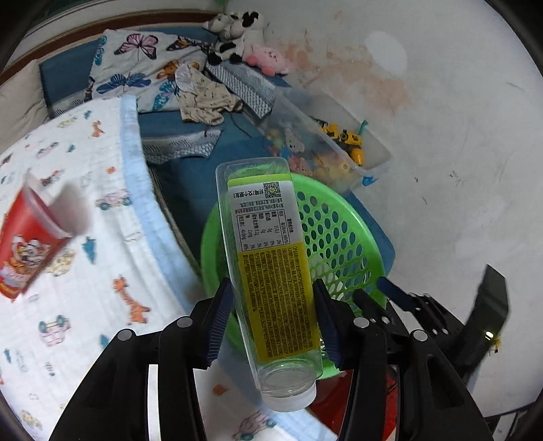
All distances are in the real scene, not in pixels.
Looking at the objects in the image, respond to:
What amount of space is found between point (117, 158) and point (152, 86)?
0.739m

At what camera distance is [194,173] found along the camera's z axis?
2.017 ft

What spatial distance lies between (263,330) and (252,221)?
5.6cm

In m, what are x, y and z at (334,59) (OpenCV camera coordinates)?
(0.269, -0.727, 0.634)

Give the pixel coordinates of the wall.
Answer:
(458, 153)

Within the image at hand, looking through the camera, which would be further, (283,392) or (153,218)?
(153,218)

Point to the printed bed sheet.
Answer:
[85, 305]

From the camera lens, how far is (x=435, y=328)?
5.91 inches

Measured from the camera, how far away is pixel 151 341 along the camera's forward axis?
67 millimetres

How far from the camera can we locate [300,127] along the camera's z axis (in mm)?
616

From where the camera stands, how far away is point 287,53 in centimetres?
76.2

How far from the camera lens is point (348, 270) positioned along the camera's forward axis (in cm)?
34.4

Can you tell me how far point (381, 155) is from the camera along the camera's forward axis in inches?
26.83

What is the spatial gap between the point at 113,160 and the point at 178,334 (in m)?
0.268

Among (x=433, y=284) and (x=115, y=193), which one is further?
(x=433, y=284)

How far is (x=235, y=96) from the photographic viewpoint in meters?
0.799

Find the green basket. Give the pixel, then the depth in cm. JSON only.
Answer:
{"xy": [339, 237], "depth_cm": 34.8}

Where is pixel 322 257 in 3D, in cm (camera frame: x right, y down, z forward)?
(9.7, 5.1, 38.7)

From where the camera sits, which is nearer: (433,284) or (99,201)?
(99,201)

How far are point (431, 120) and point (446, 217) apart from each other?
0.364 metres
